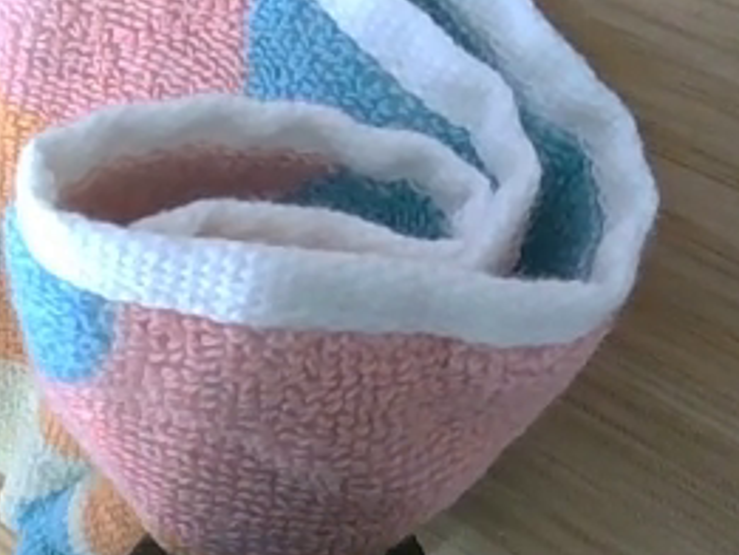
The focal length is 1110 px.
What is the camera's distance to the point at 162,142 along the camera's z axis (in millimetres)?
97

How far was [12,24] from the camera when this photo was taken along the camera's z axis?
0.404 ft

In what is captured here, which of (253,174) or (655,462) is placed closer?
(253,174)

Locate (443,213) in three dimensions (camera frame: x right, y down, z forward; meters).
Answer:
(0.006, -0.006, 0.101)

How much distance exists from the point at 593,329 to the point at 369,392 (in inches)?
0.77

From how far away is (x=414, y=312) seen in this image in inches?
3.33

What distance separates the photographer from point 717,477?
11.8 cm

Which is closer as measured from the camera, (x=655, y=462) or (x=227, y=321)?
(x=227, y=321)

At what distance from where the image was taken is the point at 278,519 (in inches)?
3.85

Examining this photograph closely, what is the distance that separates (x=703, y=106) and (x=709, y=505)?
0.04m

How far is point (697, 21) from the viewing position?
0.317 feet

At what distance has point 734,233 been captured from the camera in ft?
0.34

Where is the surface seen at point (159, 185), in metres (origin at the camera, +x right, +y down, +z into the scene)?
(-0.019, -0.008, 0.098)

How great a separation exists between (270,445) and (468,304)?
2.1 cm

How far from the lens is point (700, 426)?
116 mm

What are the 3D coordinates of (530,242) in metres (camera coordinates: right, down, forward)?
(0.015, -0.003, 0.105)

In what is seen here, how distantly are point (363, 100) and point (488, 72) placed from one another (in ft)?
0.04

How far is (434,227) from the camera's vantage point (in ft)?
0.33

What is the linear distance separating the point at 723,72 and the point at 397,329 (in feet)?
0.12

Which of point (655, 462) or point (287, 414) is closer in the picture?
point (287, 414)
